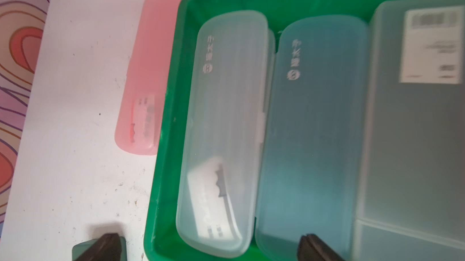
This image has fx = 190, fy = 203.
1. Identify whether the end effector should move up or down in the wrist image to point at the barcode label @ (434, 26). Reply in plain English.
In the wrist camera frame, the gripper points at the barcode label @ (434, 26) by going up.
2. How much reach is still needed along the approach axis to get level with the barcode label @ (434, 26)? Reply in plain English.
Ignoring sideways offset, the barcode label @ (434, 26) is ahead of the fingertips along the approach axis by 11 cm.
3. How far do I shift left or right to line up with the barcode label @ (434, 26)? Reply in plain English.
Measured sideways from the fingers, the position of the barcode label @ (434, 26) is 17 cm to the right.
